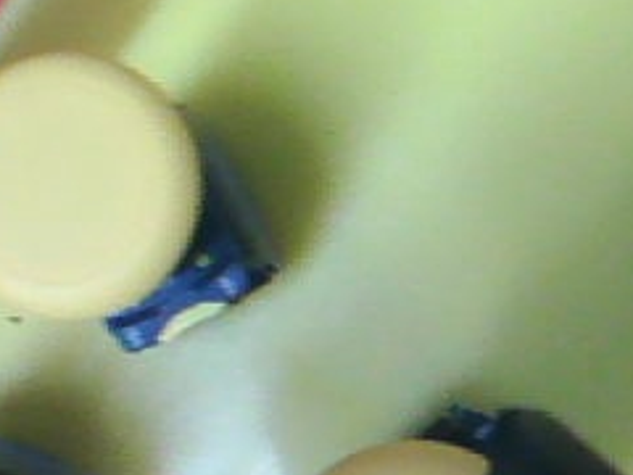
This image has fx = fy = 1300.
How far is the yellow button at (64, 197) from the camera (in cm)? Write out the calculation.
Real size ≈ 3.7 cm
Opposite edges: (28, 309), (109, 63)
Size in pixels = √((109 - 28)² + (309 - 63)²) = 259 px
Distance from the camera = focal length × real size / size in pixels = 1300 × 3.7 / 259 = 18.6 cm
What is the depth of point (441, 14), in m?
0.250
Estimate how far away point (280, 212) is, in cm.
25.2
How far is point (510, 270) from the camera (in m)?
0.241
